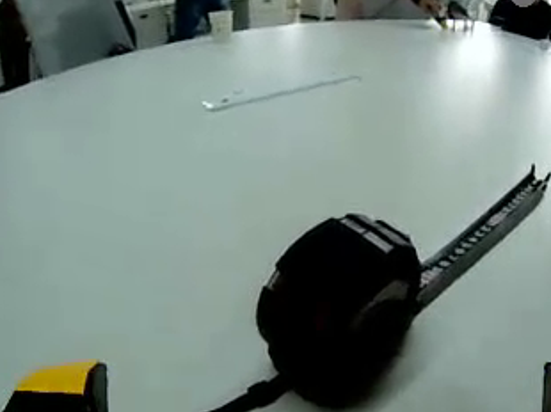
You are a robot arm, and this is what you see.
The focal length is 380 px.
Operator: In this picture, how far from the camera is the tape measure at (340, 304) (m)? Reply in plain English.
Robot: The tape measure at (340, 304) sits about 0.149 metres away.
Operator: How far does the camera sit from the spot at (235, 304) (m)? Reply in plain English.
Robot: It's 0.246 metres away.
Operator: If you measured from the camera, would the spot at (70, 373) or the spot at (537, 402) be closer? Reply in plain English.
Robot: Should be the spot at (70, 373).
